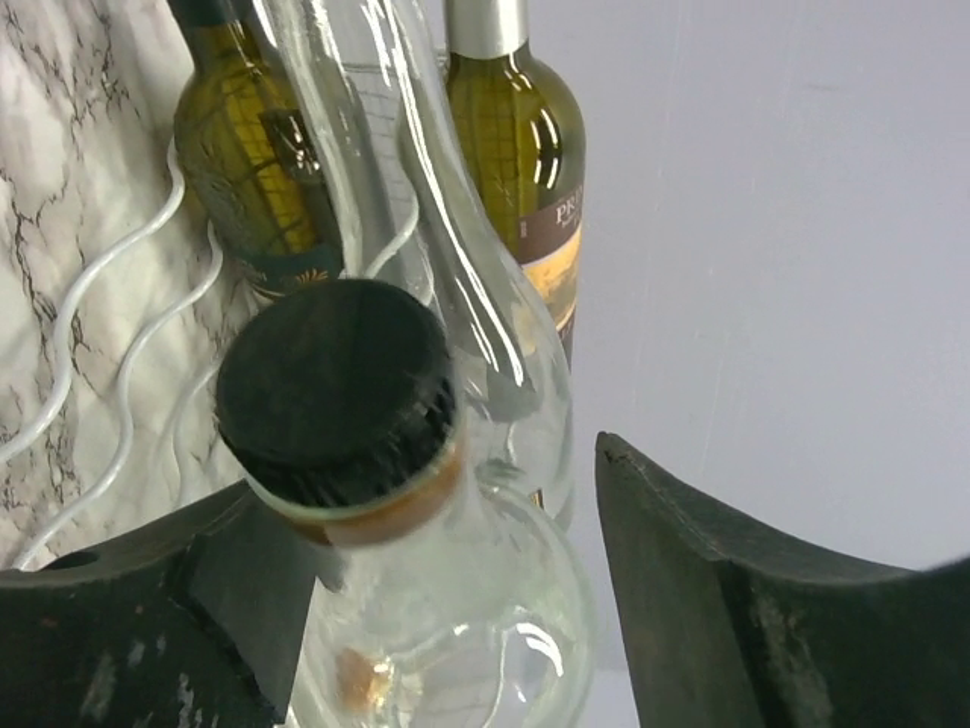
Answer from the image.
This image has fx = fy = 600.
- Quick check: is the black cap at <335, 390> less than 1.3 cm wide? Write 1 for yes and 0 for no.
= 0
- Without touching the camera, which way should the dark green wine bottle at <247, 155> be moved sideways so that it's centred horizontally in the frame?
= right
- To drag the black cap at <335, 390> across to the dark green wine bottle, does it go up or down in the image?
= up
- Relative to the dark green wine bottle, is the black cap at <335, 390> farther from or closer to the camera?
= closer
